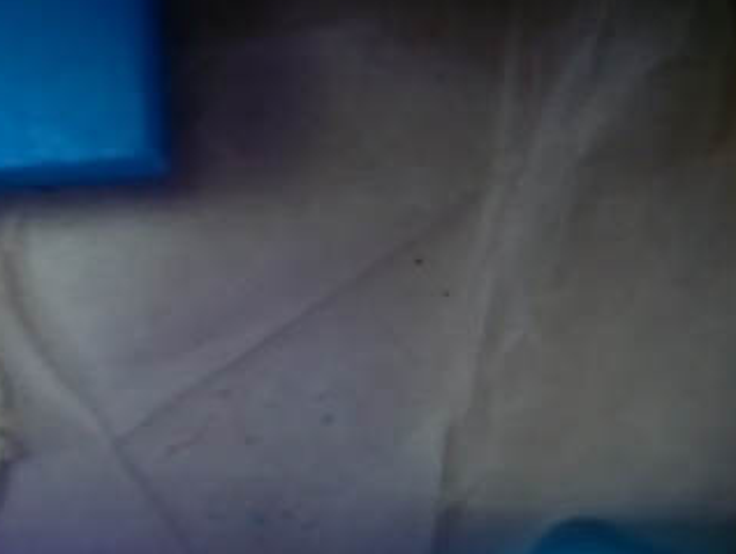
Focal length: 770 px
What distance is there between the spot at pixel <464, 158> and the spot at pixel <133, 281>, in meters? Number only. 0.04
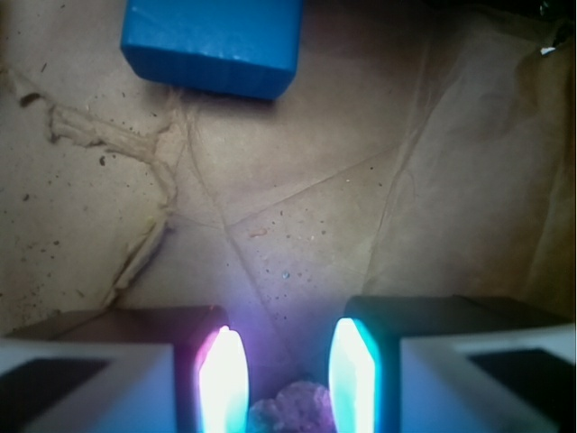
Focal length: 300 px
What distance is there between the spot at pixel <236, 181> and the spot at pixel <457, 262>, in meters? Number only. 0.06
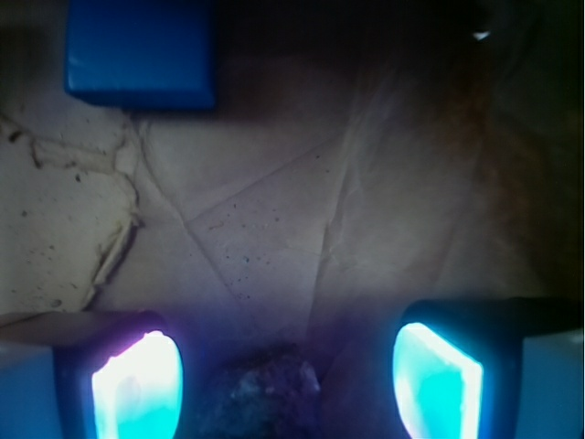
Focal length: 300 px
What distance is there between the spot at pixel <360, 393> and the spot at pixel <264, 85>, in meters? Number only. 0.09
